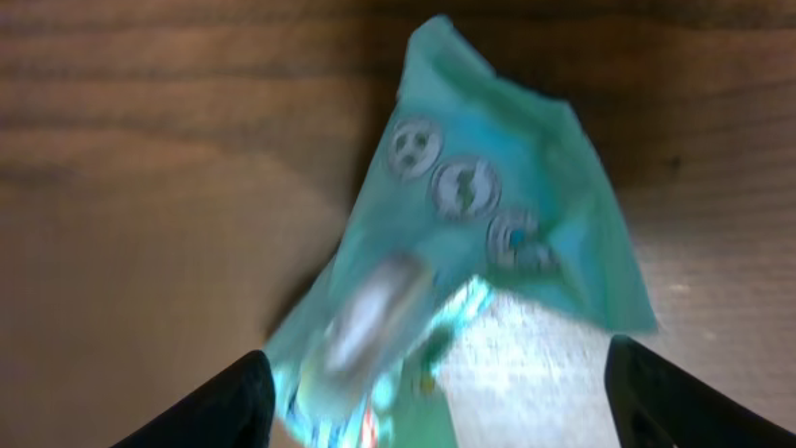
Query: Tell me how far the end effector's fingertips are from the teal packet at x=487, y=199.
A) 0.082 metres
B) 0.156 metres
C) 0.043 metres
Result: C
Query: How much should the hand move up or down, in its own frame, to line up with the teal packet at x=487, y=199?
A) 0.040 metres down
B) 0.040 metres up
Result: B
